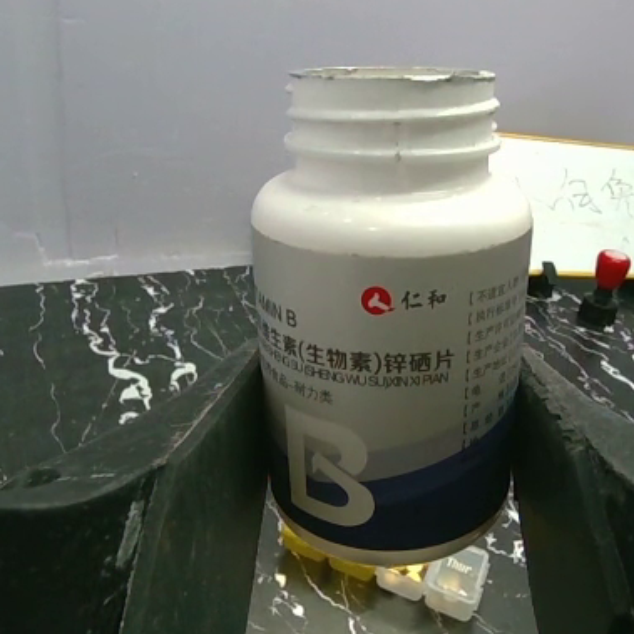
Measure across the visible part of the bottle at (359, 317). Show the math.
Physical size ≈ 4.5 cm
Opposite edges: (258, 317), (522, 317)
Size in the image = 522 − 258 = 264 px
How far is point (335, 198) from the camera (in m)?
0.100
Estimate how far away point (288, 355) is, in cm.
10.9
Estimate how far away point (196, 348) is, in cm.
55.7
